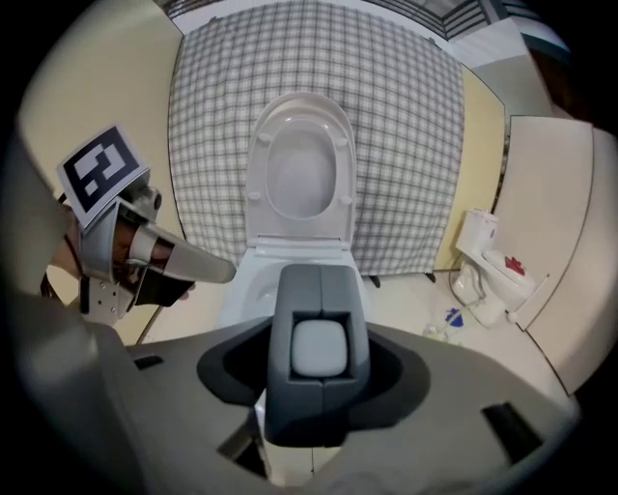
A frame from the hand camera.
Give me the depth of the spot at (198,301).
Close to 76 centimetres.
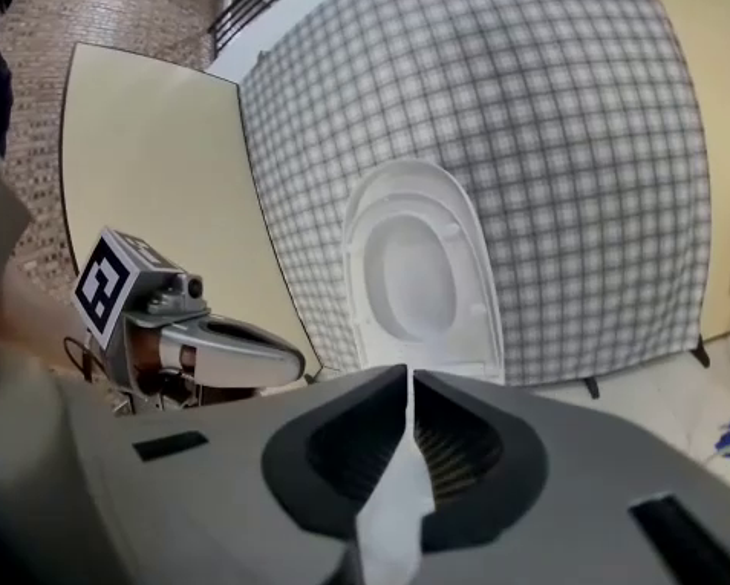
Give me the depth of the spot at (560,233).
Close to 52 centimetres.
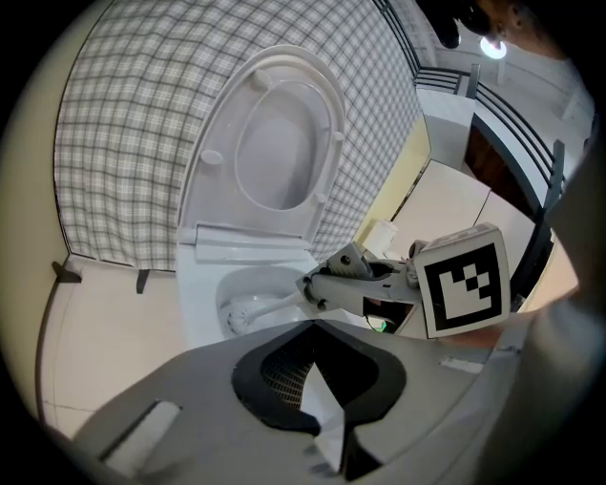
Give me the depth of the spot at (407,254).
Close to 153 centimetres.
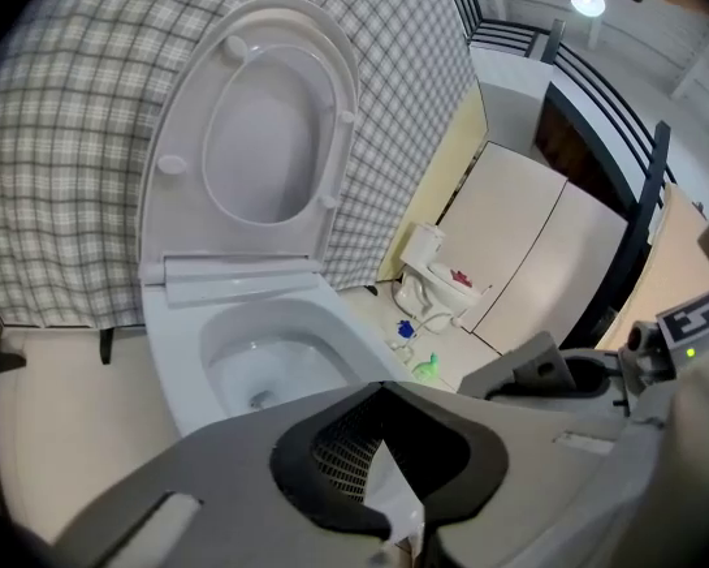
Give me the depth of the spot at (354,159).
Close to 71 centimetres.
